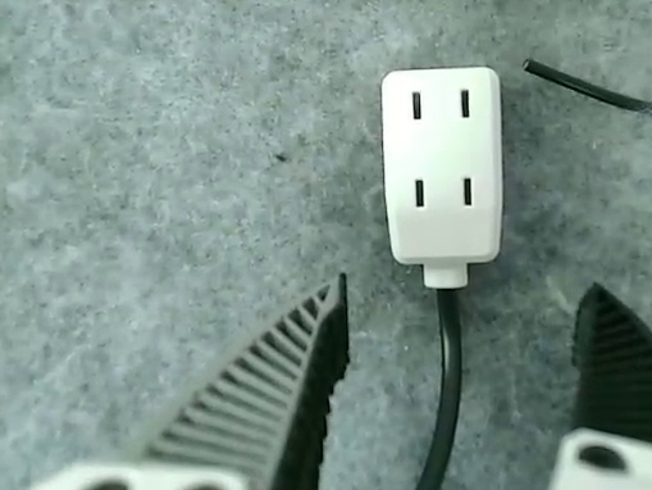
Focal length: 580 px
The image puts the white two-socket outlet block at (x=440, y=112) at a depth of 14.3 cm.
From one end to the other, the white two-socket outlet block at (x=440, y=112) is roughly 5.7 cm.
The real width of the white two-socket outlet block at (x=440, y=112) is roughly 2.9 cm.
